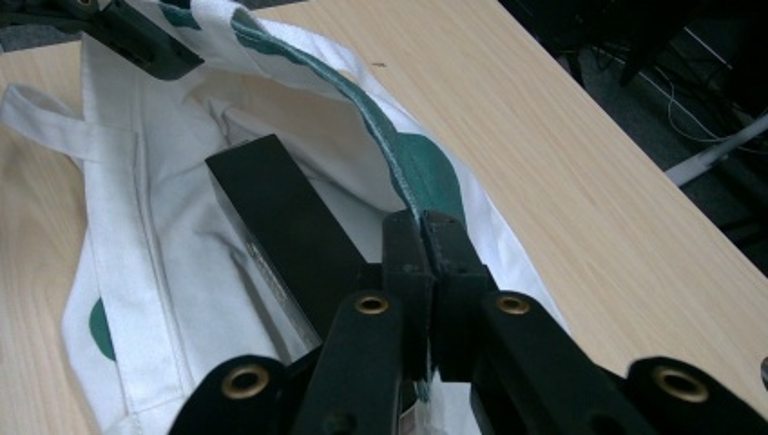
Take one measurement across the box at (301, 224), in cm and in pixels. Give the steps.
Actual span ≈ 5.3 cm
Edges: (254, 256), (328, 208)
Apparent span = √((328 − 254)² + (256 − 208)²) = 88 px
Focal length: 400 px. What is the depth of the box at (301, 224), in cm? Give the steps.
Depth = focal length × actual span / apparent span = 400 × 5.3 / 88 = 24.1 cm
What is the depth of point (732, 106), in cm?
164.7
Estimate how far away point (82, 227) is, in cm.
26.3
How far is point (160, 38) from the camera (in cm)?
16.9
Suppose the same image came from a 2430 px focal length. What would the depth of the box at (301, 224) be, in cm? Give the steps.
Depth = focal length × actual span / apparent span = 2430 × 5.3 / 88 = 146.4 cm
